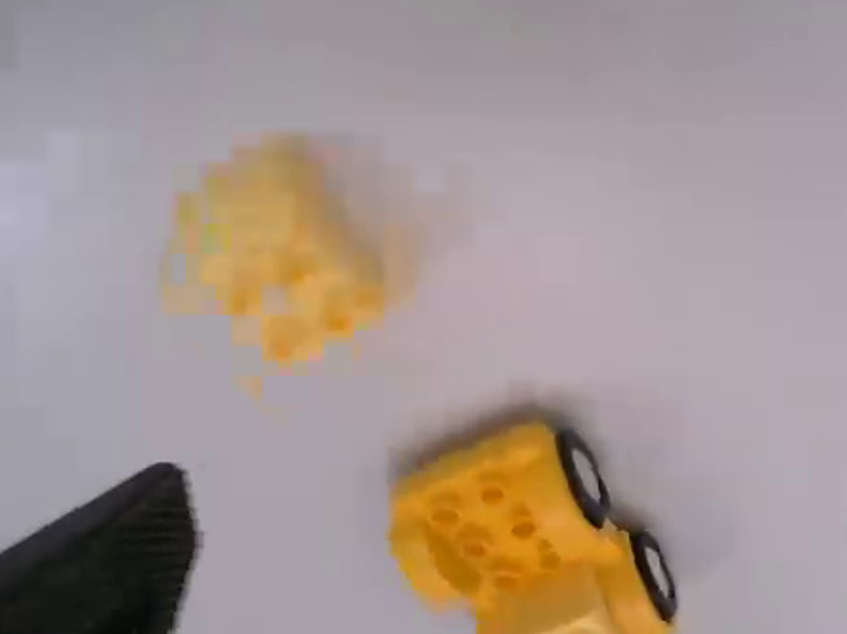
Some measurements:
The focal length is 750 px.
The small yellow studded block at (266, 251) is located 4 in from the end effector's fingertips.
